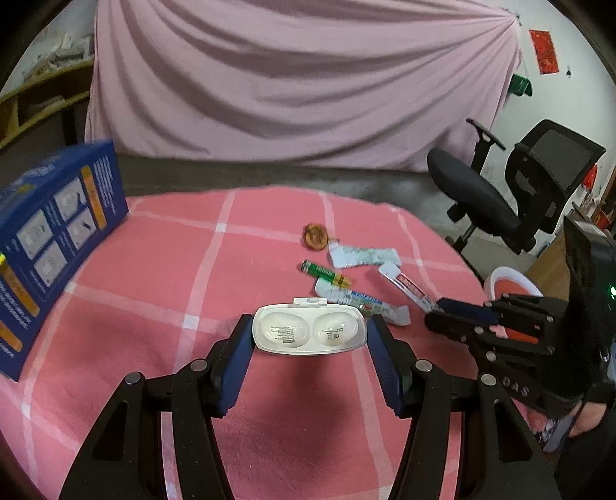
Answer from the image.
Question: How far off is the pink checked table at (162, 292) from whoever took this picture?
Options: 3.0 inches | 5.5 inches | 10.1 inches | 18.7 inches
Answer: 5.5 inches

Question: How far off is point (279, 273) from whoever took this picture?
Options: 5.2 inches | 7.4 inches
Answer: 7.4 inches

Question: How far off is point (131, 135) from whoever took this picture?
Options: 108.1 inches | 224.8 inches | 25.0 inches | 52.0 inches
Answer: 25.0 inches

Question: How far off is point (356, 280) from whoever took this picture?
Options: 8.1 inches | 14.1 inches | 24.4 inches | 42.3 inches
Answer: 8.1 inches

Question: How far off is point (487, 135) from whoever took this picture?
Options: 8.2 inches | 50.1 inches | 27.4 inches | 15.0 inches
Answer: 27.4 inches

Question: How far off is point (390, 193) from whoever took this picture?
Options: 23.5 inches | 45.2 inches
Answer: 45.2 inches

